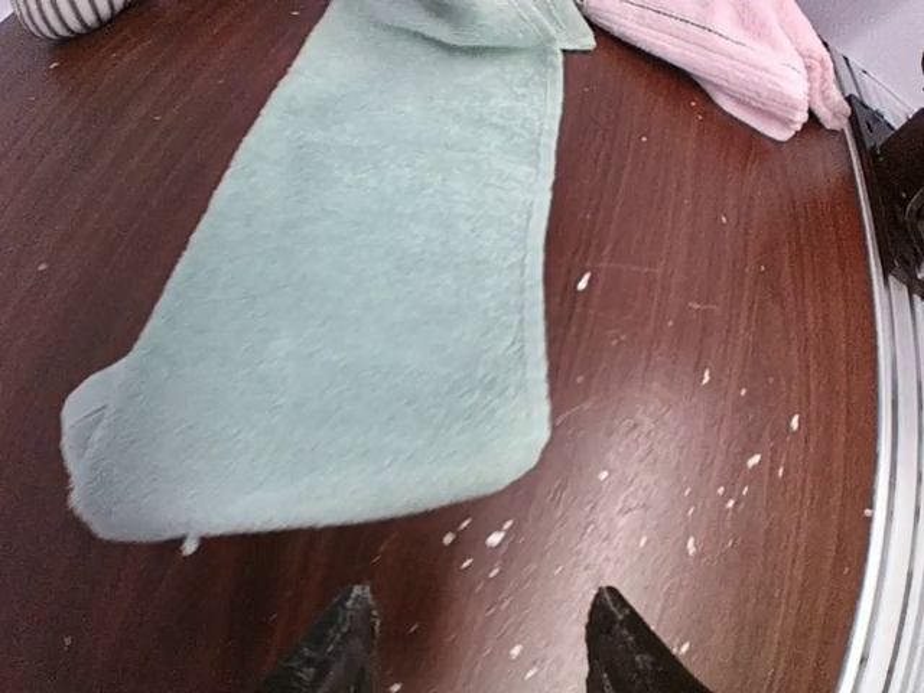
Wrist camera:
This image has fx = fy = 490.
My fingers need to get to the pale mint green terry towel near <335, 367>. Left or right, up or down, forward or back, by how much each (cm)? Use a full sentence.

Along the gripper's own axes, the pale mint green terry towel near <335, 367> is offset from the fingertips by 4.6 cm to the left, 2.2 cm up and 7.4 cm forward.

